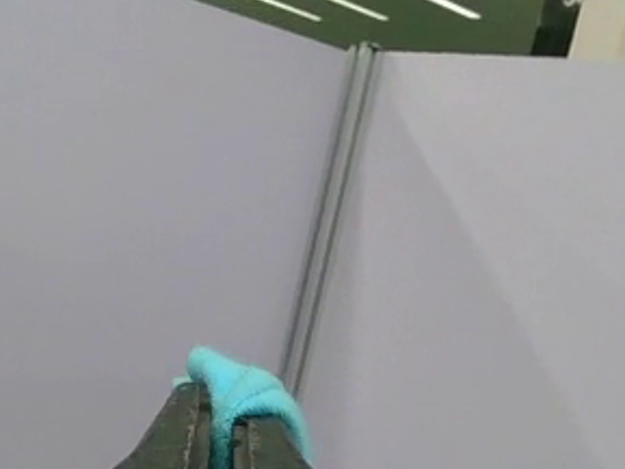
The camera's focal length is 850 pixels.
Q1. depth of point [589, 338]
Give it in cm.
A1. 62.0

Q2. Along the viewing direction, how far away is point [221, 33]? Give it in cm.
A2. 75.3

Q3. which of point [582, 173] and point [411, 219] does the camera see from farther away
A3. point [411, 219]

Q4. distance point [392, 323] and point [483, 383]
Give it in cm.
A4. 11.5

